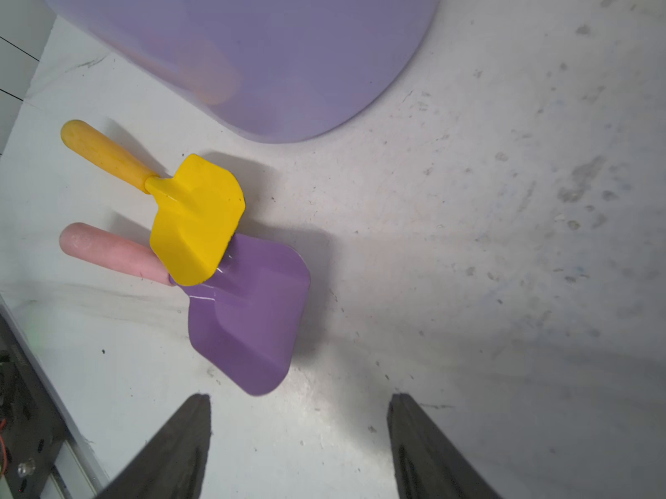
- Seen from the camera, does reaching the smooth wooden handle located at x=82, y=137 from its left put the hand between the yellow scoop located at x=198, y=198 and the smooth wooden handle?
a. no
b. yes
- a
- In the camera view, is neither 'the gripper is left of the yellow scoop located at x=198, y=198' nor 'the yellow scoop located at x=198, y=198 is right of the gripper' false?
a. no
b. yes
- a
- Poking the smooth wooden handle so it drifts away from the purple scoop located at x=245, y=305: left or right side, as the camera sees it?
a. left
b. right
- b
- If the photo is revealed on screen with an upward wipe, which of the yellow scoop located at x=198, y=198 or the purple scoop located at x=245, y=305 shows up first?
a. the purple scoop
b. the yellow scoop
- a
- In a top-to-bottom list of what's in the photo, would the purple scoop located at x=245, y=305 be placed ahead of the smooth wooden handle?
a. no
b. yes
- a
